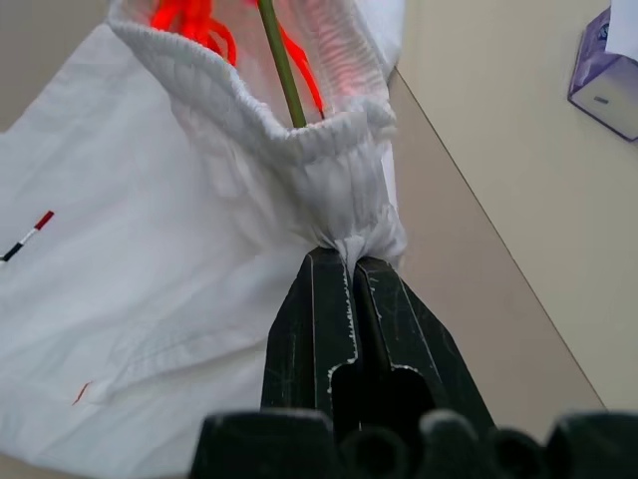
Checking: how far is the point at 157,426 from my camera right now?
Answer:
About 214 millimeters.
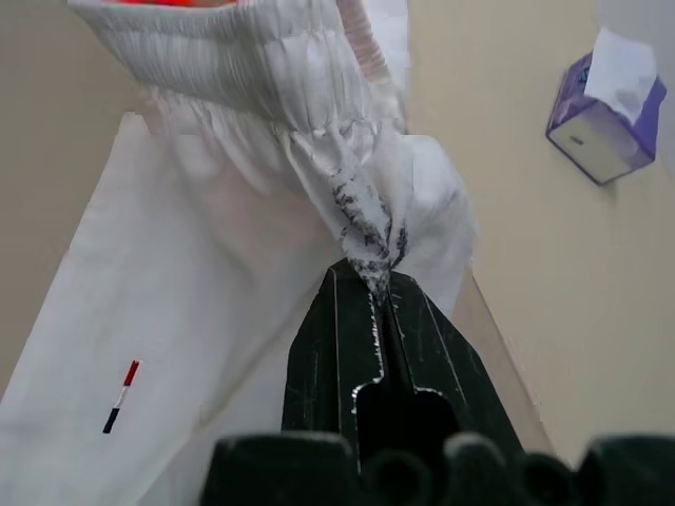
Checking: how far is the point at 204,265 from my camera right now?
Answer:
About 240 millimeters.
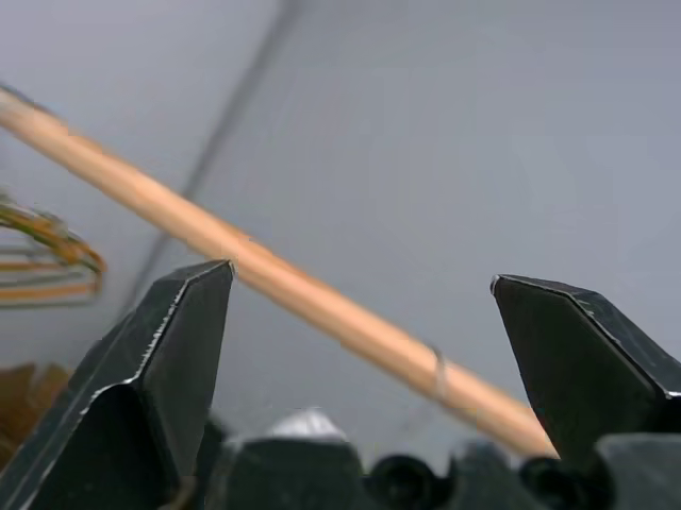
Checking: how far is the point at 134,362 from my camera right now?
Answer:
About 60 millimeters.
